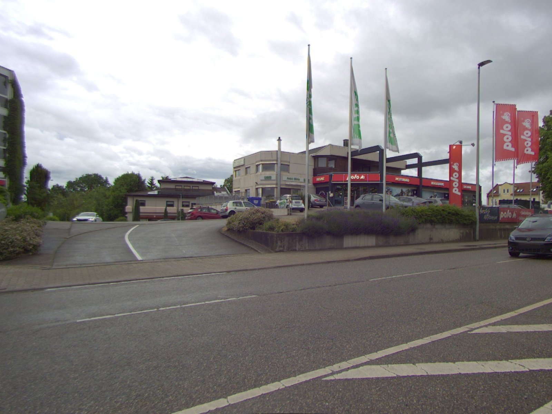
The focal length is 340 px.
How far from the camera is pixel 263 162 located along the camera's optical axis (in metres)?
46.8

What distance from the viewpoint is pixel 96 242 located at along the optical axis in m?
13.0

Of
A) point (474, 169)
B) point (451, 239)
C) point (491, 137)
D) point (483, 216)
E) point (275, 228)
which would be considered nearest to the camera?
point (275, 228)

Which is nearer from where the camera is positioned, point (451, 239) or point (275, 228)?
point (275, 228)

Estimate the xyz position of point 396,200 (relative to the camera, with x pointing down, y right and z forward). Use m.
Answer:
(-0.34, 6.51, 18.11)

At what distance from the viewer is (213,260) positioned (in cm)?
1066

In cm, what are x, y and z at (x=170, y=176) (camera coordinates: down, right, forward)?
(-650, -2344, 7650)

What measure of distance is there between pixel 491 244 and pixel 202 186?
67.8 m

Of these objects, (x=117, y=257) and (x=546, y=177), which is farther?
(x=546, y=177)

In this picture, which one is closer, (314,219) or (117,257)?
(117,257)

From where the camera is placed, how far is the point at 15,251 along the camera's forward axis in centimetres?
1083

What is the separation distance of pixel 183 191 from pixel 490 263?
2619 inches

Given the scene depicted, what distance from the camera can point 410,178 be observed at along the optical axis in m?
42.2

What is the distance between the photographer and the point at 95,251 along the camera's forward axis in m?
11.6

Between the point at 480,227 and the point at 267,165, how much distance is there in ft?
96.7

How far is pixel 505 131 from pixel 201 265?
23167 millimetres

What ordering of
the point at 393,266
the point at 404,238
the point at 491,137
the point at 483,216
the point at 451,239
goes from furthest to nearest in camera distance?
the point at 491,137, the point at 483,216, the point at 451,239, the point at 404,238, the point at 393,266

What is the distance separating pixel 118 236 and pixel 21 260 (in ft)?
13.9

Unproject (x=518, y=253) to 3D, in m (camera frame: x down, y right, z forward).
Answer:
(1.72, 9.43, 12.81)

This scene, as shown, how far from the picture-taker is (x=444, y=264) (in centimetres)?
986

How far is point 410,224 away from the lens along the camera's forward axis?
55.1 feet

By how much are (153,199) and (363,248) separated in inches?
2456

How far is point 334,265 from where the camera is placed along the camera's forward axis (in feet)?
33.0
